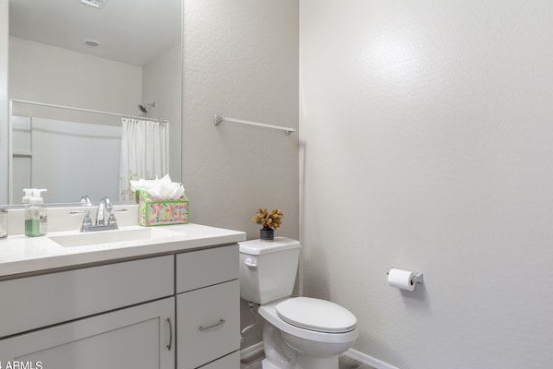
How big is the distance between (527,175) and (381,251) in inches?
30.7

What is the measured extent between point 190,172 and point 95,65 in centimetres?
66

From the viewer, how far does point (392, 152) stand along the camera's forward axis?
1776 millimetres

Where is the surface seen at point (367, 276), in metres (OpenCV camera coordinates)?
(0.55, 0.55, 1.88)

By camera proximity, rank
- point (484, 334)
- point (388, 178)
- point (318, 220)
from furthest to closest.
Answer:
1. point (318, 220)
2. point (388, 178)
3. point (484, 334)

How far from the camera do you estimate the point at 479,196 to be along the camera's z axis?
4.83 ft

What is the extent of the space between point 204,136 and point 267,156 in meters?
0.48

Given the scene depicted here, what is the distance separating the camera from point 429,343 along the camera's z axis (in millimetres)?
1616

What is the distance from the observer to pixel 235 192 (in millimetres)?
1894

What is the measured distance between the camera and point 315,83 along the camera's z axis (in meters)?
2.19

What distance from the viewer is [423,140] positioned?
65.3 inches

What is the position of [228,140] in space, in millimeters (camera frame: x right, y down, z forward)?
(-286, -261, 1855)

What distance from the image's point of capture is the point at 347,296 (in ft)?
6.52

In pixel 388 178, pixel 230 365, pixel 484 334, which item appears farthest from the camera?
pixel 388 178

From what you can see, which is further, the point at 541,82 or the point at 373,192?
the point at 373,192

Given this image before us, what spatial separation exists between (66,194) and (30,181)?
13cm

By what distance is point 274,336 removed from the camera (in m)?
1.79

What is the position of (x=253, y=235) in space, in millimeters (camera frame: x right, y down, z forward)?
(-148, 327, 1992)

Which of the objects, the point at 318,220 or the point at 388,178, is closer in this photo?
the point at 388,178

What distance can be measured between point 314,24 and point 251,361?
225cm

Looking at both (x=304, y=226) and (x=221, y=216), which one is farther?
(x=304, y=226)

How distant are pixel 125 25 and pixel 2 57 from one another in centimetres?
54

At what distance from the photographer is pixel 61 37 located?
4.32 feet
